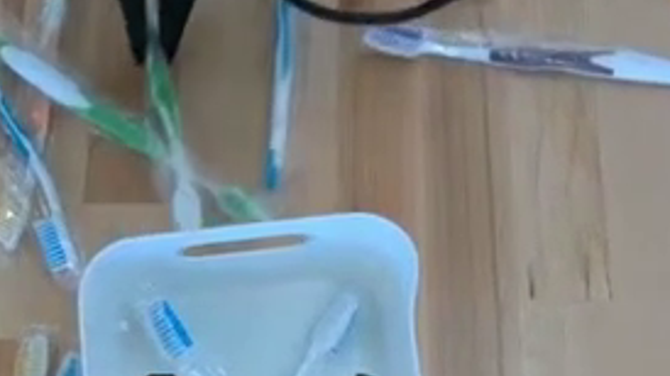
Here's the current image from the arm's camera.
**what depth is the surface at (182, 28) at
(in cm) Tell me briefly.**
The camera is separated from the surface at (182, 28) by 42.4 cm.

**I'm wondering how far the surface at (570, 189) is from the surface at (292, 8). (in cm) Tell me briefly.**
The distance of the surface at (292, 8) from the surface at (570, 189) is about 17.4 cm.

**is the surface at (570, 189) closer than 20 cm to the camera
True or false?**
false

